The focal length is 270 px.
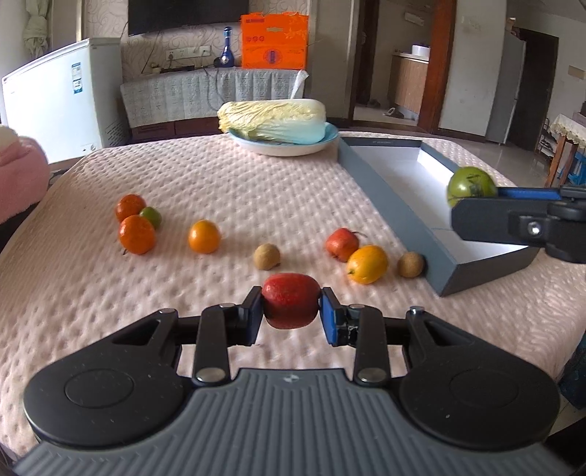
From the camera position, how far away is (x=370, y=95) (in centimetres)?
327.1

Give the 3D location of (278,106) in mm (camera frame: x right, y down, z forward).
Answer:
(-25, -217, 449)

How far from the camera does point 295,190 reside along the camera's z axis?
36.5 cm

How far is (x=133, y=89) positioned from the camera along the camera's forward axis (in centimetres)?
140.6

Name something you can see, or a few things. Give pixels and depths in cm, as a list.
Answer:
- small green fruit (151, 217): 27.1 cm
- orange fruit (204, 236): 24.7 cm
- open grey box (396, 205): 29.3 cm
- red fruit (290, 299): 13.9 cm
- blue plate (286, 147): 42.4 cm
- yellow-orange fruit (367, 264): 22.3 cm

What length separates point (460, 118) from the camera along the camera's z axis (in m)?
2.377

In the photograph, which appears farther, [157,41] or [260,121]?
[157,41]

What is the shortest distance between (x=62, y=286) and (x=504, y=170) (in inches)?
116.70

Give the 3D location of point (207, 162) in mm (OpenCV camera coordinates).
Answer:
(-141, -112, 431)

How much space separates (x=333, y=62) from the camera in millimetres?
1885

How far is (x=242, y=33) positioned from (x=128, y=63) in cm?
102.7

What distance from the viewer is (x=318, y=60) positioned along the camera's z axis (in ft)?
6.110

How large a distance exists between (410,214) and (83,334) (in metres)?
0.331

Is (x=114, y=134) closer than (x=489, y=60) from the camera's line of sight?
Yes

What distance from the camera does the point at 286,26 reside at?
1336 mm

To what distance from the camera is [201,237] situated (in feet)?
0.808

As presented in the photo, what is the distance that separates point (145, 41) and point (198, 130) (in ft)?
3.137
